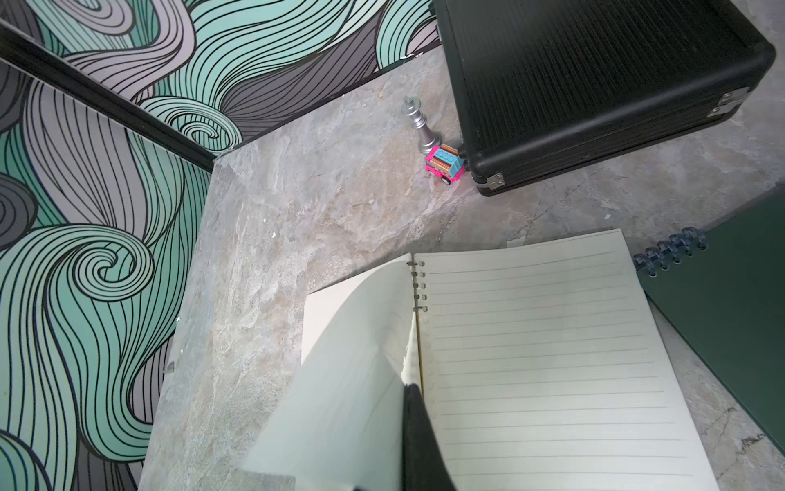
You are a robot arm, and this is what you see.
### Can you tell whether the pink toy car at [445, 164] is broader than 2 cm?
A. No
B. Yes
B. Yes

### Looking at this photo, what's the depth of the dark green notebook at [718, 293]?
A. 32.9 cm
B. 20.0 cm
B. 20.0 cm

